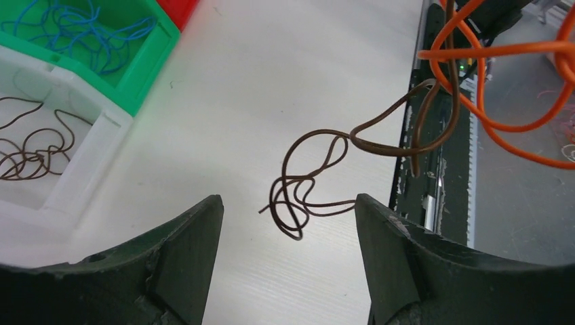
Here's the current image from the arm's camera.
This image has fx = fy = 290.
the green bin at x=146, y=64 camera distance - 0.31 meters
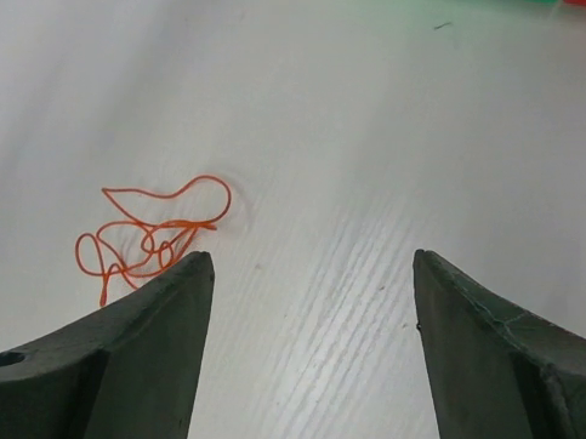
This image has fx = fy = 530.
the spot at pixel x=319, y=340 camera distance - 0.27 meters
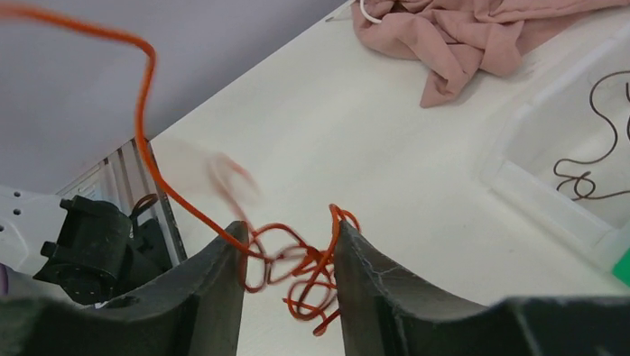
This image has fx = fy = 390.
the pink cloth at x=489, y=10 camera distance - 0.46 meters
